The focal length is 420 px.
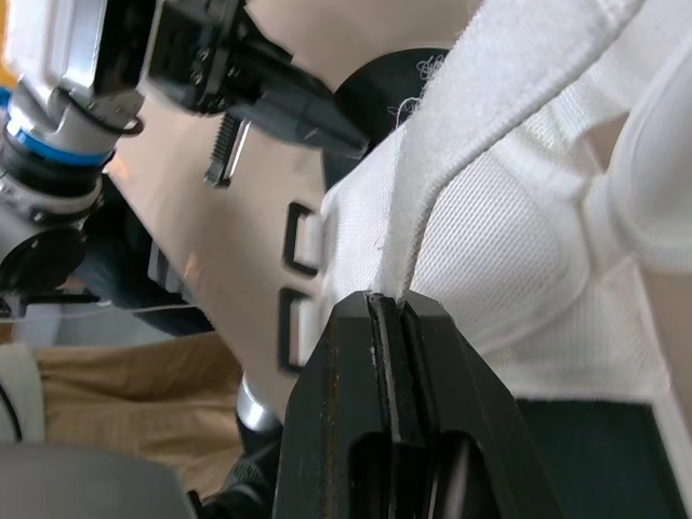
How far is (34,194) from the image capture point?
0.269 m

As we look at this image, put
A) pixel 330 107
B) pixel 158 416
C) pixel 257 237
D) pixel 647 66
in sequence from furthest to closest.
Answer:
pixel 158 416 > pixel 257 237 > pixel 330 107 > pixel 647 66

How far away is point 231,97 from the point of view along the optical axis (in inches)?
8.01

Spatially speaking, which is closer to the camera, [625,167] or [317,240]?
[625,167]

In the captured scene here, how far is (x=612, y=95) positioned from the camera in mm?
126

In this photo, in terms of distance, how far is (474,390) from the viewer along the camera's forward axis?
6.3 centimetres

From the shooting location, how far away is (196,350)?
897 millimetres

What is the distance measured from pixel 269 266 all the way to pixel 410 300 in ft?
0.624

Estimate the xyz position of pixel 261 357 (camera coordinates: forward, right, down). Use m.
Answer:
(0.253, -0.051, 0.057)

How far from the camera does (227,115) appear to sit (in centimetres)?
22.5

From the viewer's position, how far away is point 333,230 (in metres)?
0.217

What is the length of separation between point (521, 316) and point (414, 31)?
15.5 centimetres

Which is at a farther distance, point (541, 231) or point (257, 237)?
point (257, 237)

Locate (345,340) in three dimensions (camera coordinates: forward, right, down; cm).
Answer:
(7.0, 0.0, 1.3)

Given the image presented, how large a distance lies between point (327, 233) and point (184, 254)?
6.90 inches

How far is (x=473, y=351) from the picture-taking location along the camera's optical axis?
0.070 m

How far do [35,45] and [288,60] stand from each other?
101 mm
